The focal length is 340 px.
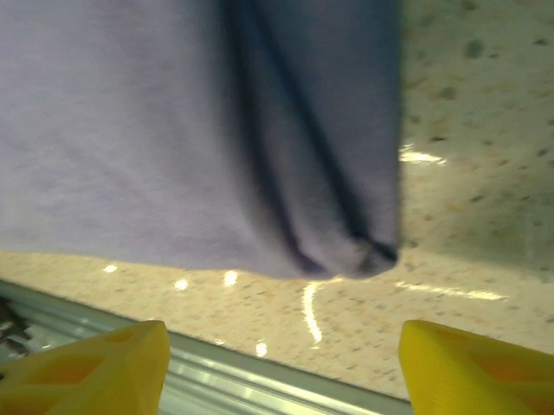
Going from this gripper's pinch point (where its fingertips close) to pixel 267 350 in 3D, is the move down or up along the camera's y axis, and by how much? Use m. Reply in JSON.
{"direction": "down", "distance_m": 0.042}

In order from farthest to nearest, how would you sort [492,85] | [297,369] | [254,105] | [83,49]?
[297,369]
[83,49]
[254,105]
[492,85]

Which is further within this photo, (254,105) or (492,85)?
(254,105)

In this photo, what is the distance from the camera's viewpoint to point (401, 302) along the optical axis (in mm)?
124

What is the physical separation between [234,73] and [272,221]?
48mm

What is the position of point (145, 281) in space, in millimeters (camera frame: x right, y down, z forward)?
(-78, 41, 198)

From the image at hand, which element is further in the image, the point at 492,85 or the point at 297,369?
the point at 297,369

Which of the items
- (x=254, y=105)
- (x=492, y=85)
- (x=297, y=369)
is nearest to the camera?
(x=492, y=85)

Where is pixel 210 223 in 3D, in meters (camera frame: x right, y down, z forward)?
(-0.028, 0.005, 0.141)

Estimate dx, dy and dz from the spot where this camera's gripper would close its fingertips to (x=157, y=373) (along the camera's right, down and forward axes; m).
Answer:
(-0.033, 0.008, -0.006)

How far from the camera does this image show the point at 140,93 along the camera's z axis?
0.384 feet

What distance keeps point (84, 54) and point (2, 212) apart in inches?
6.27

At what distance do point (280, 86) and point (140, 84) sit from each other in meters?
0.054

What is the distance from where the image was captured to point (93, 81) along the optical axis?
0.404ft

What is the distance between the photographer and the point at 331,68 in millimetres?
83

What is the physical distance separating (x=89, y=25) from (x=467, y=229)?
134mm

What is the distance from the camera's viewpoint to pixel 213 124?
10.6cm

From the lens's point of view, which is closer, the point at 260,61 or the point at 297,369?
the point at 260,61

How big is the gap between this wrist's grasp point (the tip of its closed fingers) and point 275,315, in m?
0.071

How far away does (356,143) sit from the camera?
9.3 centimetres

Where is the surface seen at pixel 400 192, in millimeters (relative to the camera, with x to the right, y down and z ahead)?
(36, -5, 98)

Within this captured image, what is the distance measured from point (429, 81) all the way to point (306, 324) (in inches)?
4.55

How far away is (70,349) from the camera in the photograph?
73 millimetres

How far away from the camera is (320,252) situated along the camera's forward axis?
115 millimetres

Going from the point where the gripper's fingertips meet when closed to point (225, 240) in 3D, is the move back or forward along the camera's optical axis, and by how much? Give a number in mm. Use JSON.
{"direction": "forward", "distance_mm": 50}

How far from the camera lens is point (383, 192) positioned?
99mm

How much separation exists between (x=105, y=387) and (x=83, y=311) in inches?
9.91
